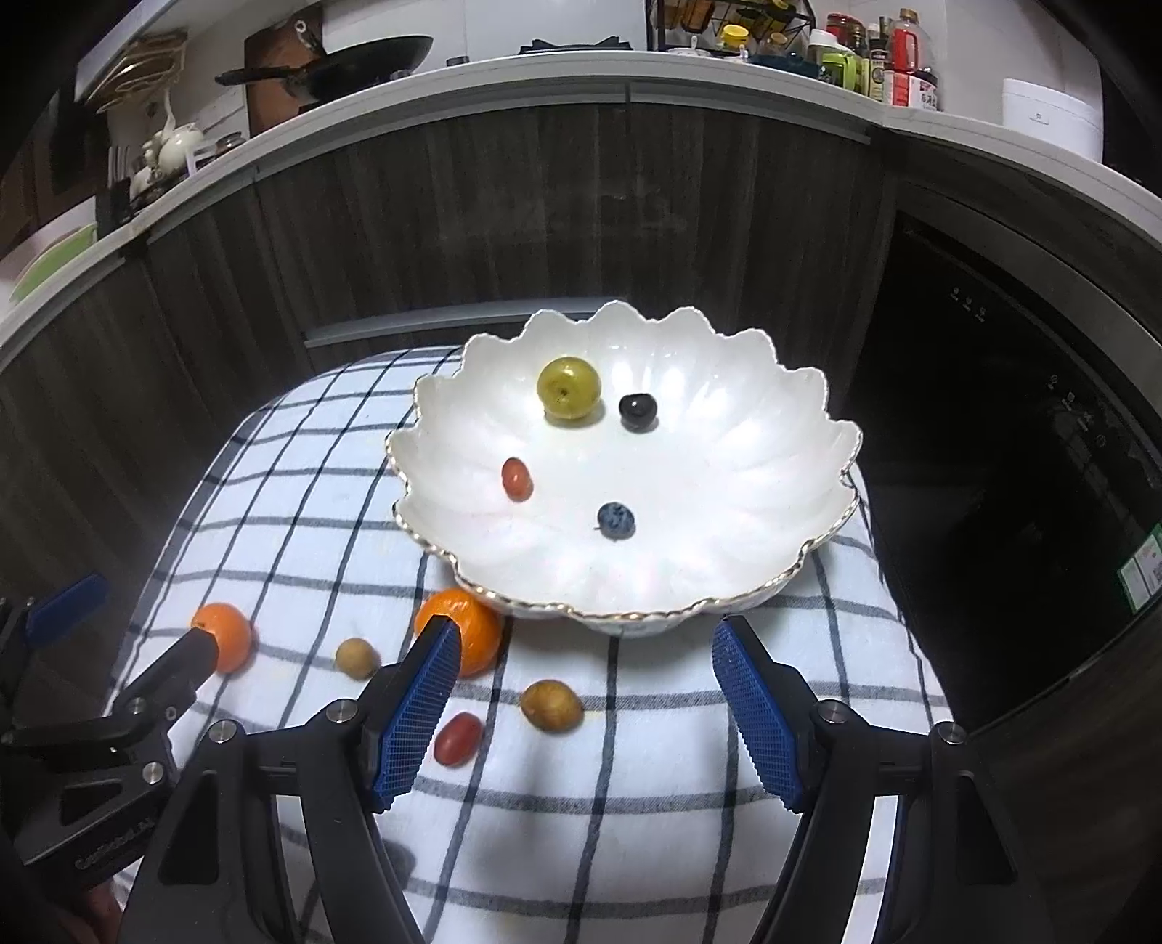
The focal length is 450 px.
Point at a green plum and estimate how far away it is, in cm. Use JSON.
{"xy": [569, 387], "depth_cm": 31.8}
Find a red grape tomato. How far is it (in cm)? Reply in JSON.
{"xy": [516, 478], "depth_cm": 28.7}
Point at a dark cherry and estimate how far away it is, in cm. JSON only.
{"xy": [638, 411], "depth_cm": 32.2}
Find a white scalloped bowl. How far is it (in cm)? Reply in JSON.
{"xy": [727, 582], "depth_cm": 22.9}
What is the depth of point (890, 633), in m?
0.210
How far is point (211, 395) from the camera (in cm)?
74.3
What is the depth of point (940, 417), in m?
0.445
